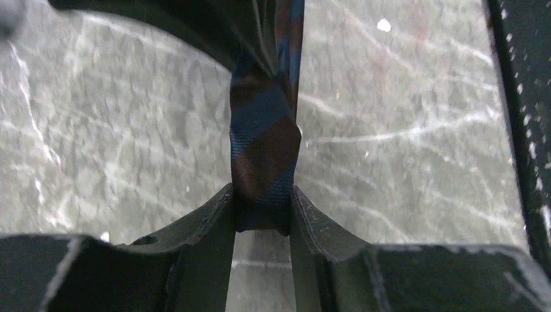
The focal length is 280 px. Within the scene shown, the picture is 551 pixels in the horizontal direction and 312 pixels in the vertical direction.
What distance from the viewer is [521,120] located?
18.0 centimetres

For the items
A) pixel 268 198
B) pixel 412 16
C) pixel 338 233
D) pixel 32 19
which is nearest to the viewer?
pixel 338 233

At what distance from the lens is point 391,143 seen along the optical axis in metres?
0.182

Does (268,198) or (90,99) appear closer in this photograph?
(268,198)

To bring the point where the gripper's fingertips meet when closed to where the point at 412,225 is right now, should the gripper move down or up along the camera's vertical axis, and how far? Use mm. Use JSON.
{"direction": "down", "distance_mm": 23}

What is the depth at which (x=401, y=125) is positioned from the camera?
185mm

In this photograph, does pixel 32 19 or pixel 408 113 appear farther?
pixel 32 19

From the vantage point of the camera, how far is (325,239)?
0.252ft

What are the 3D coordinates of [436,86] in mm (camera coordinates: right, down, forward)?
(111, -49, 191)

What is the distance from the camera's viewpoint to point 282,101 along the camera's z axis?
16.9 centimetres

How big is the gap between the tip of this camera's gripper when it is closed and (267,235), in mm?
37

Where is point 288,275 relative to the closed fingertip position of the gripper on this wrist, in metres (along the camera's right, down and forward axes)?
(0.014, 0.052, 0.015)

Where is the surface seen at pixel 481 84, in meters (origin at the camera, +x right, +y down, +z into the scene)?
(0.141, -0.050, 0.189)

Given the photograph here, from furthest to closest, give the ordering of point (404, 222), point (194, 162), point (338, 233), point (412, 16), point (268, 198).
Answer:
point (412, 16), point (194, 162), point (404, 222), point (268, 198), point (338, 233)

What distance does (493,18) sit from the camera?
20.4 cm

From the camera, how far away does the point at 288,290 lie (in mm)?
162

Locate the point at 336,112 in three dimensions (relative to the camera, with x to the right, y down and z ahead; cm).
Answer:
(4.2, -3.1, 19.1)

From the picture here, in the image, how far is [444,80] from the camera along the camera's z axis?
7.57 inches

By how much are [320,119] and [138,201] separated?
0.132 m

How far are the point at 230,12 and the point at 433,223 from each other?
0.527 feet

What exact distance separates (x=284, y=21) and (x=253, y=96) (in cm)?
7.6

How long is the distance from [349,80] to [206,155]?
112 mm

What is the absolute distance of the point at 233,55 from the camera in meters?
0.173

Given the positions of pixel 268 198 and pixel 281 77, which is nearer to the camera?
pixel 268 198

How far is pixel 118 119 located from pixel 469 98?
24.5cm

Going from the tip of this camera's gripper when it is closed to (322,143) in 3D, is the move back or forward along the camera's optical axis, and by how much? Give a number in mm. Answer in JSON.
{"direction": "forward", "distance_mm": 36}

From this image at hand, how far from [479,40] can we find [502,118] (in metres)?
0.061
